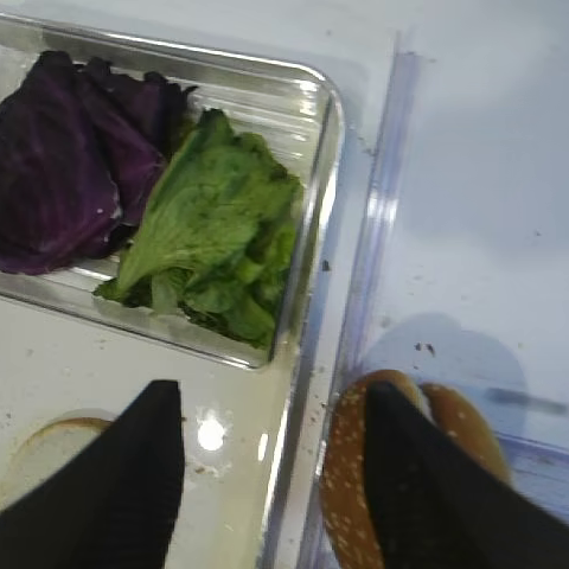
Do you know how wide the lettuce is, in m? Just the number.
0.074
